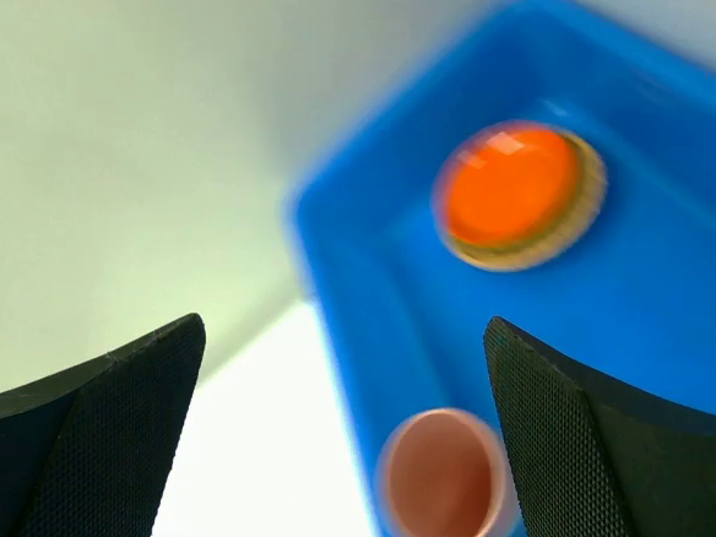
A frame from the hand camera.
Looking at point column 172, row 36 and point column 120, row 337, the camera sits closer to point column 172, row 36.
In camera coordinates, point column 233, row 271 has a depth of 68.3 centimetres.
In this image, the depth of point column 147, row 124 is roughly 51.0 centimetres.
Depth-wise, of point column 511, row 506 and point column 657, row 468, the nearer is point column 657, row 468.
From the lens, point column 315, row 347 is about 66.7 centimetres away.
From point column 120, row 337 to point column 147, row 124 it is 34.8 centimetres.
